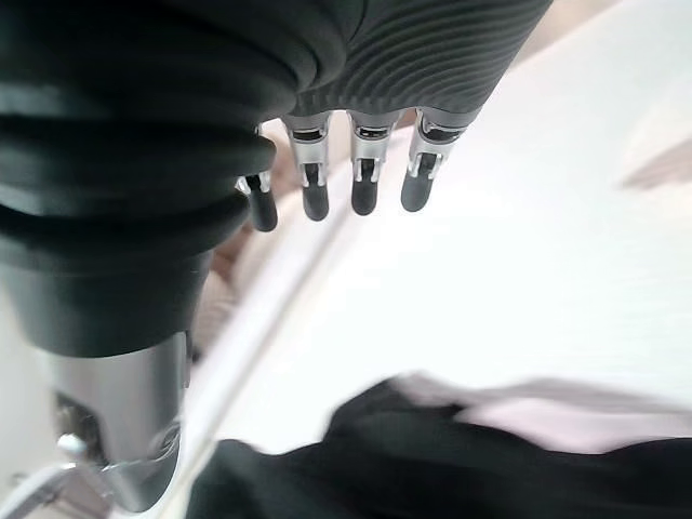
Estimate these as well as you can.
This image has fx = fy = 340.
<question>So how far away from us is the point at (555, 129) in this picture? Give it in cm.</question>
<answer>35.9</answer>
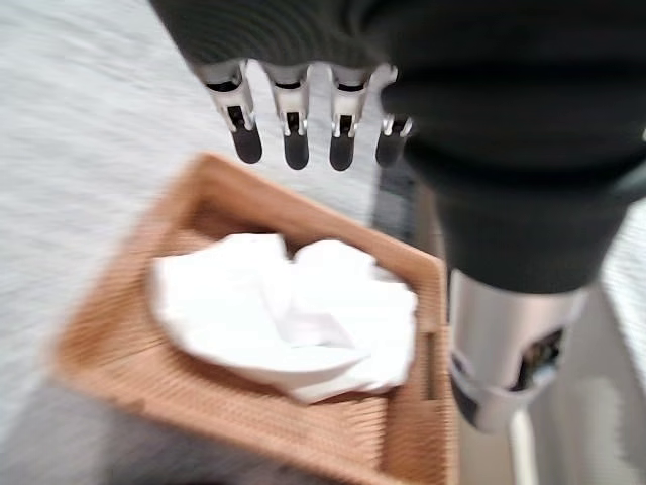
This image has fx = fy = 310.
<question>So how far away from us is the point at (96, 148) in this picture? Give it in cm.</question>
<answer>63.6</answer>
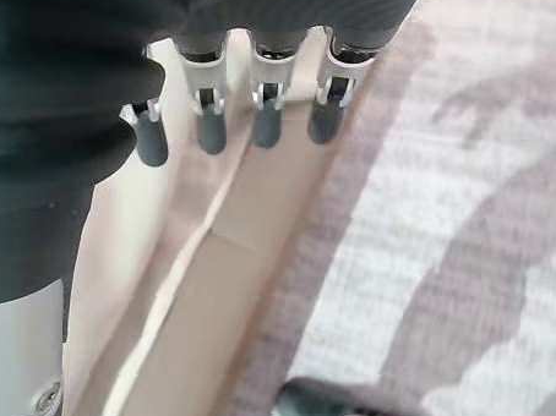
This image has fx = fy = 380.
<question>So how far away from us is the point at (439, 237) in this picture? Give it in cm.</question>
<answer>67.6</answer>
